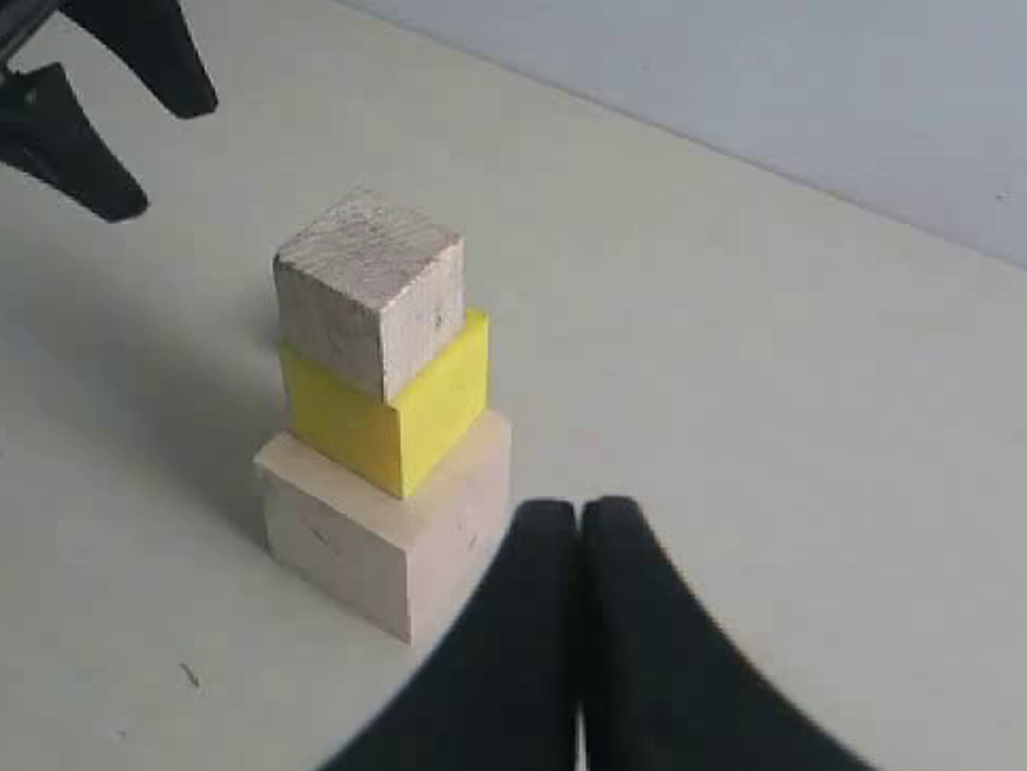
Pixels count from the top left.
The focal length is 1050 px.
Prompt: To reach the small wood cube at (371, 273), which vertical direction in the picture must the yellow cube at (395, 441) travel?
Response: up

Prompt: Fingers open to 3 centimeters. Is the small wood cube at (371, 273) too wide for them?
Response: yes

